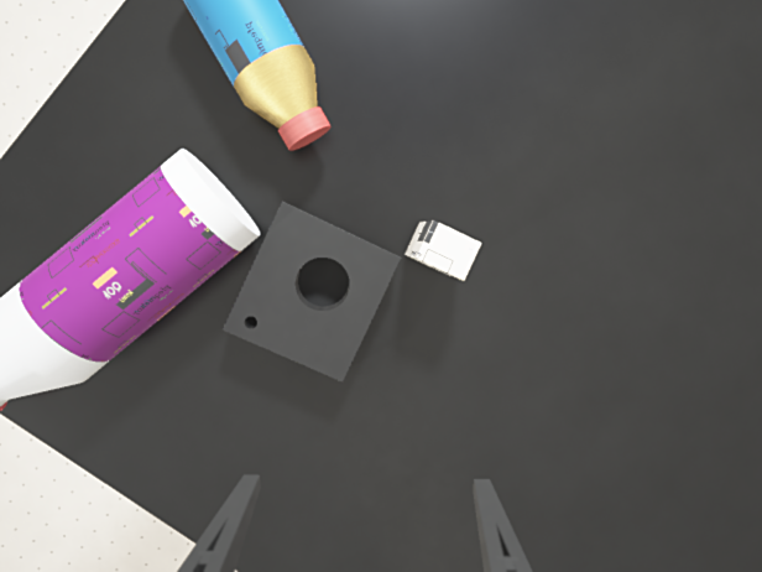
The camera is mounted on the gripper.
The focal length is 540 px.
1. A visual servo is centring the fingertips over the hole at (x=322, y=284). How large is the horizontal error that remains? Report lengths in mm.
41
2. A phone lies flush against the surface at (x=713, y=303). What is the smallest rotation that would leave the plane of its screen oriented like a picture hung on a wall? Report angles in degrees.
90
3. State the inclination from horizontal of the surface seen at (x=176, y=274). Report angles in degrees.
43
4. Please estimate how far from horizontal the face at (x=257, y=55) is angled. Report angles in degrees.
7
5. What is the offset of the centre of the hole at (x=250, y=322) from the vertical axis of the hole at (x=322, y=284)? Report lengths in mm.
51
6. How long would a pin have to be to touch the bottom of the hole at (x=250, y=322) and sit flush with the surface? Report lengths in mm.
12
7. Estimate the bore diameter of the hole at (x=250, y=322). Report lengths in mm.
8
